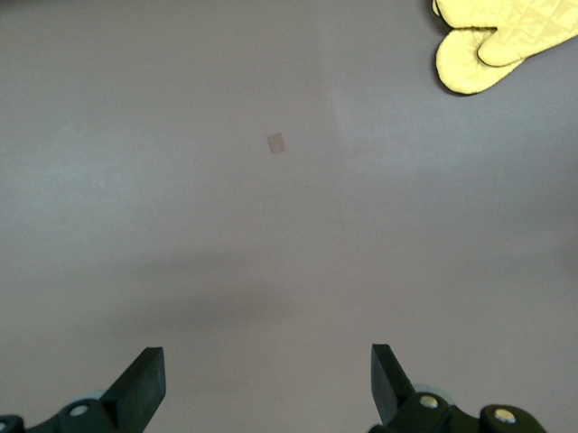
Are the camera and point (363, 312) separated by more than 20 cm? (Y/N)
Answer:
Y.
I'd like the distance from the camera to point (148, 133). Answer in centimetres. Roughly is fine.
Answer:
Maybe 56 cm.
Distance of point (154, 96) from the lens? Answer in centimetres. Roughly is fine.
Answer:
55 cm from the camera.
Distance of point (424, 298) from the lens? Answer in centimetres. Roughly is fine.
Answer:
I'd say 57 cm.
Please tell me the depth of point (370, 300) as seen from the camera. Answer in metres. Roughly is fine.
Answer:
Approximately 0.57 m.
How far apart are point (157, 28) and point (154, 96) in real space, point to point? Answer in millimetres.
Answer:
roughly 105 mm
